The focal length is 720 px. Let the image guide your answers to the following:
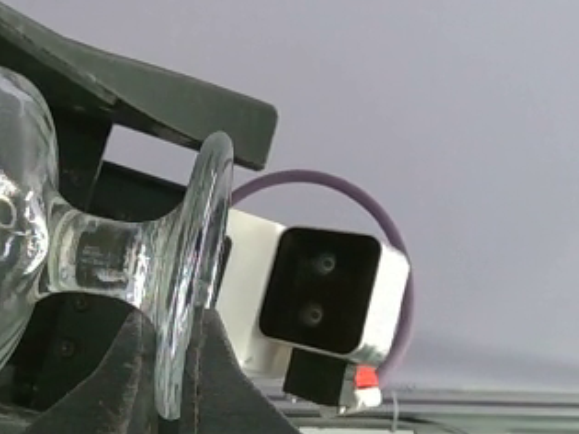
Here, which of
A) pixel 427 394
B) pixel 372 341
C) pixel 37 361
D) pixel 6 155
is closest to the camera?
pixel 6 155

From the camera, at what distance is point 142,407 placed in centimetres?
9.2

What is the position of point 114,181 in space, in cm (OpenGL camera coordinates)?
(-6.0, 1.2, -24.3)

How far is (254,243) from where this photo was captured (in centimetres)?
26.2

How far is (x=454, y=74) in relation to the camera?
647mm

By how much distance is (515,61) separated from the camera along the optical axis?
64.2cm

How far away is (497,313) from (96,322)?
62.3cm

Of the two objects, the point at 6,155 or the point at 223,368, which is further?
the point at 6,155

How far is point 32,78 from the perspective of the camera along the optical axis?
0.592 ft

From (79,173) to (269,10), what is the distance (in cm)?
42.7

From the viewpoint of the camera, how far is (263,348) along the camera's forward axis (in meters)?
0.253

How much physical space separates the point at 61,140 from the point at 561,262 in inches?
24.65

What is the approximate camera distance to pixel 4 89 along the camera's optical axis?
136mm

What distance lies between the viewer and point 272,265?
0.850 ft

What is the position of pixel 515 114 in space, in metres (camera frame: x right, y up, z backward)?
(0.199, 0.090, -0.666)

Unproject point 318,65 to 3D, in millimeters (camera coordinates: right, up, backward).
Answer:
(25, 133, -641)

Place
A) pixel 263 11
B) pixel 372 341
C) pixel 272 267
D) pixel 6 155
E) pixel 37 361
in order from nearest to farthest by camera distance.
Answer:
pixel 6 155, pixel 37 361, pixel 372 341, pixel 272 267, pixel 263 11

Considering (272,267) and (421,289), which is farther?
(421,289)

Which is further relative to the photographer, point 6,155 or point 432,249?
point 432,249

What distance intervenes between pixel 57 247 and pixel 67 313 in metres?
0.083

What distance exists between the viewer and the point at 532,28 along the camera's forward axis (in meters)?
0.628

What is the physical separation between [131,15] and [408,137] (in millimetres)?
271

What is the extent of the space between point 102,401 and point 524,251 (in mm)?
695
